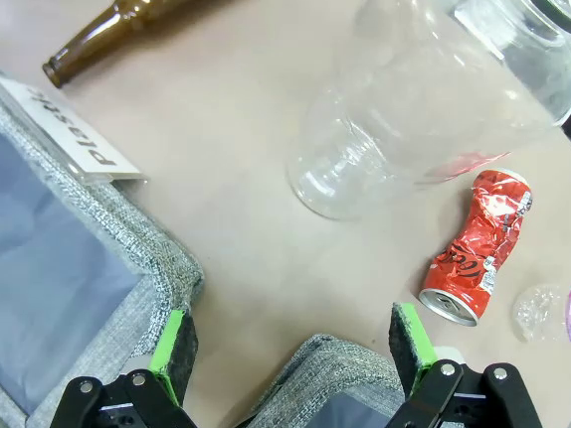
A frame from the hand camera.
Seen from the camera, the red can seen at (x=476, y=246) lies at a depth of 24.7 centimetres.
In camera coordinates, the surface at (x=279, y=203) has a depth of 26.2 centimetres.
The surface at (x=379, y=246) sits 26.9 centimetres from the camera.
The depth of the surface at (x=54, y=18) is 25.4 centimetres.
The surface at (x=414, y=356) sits 10.2 centimetres from the camera.
